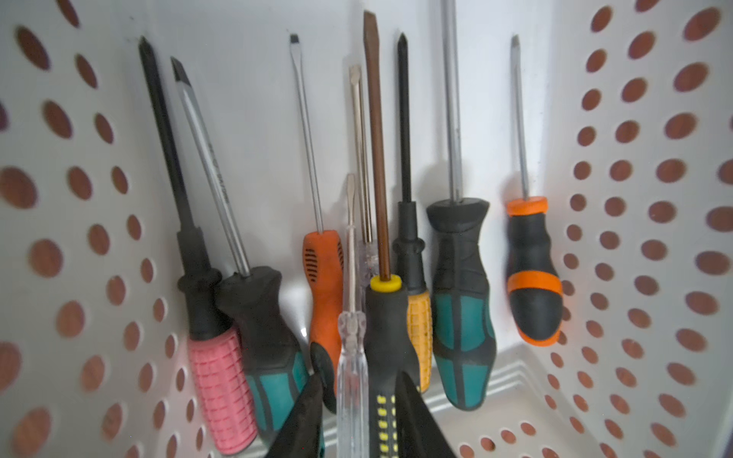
[INFO] sensor-to-black-and-yellow handle near 386,337 distance (cm): 10.8
[INFO] the bin near 635,199 depth from viewpoint (cm): 10.5
[INFO] the bin near 635,199 / the black-and-yellow handle near 386,337 distance (cm): 11.5
[INFO] more distant of the surface at 144,16 / the surface at 632,330: surface at 632,330
[INFO] camera range to the surface at 460,194 (cm): 12.7
[INFO] distance camera to the surface at 572,186 (cm): 12.7
[INFO] measured depth of the surface at 331,326 (cm): 11.6
[INFO] point-to-point distance the surface at 331,326–the surface at 460,194 (cm): 8.5
